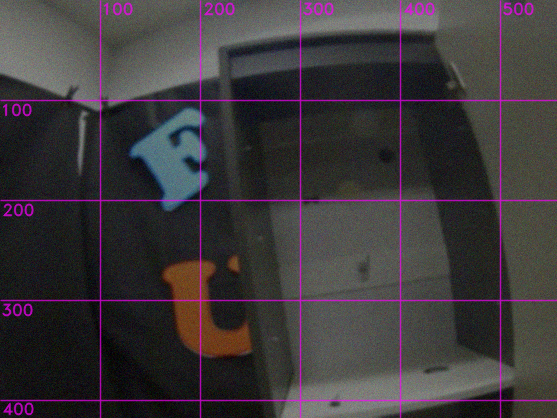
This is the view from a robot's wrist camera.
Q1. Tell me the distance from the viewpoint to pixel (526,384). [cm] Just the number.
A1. 29.2

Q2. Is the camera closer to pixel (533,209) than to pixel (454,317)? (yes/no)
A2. yes

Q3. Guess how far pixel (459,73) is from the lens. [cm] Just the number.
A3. 42.6

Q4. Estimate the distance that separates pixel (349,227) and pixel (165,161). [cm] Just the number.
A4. 61.8

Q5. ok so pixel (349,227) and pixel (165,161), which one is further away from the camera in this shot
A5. pixel (165,161)

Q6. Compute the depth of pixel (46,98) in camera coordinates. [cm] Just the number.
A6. 90.3

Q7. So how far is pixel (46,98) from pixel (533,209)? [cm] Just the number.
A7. 125.0

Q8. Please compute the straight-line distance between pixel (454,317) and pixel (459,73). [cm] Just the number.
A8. 49.6

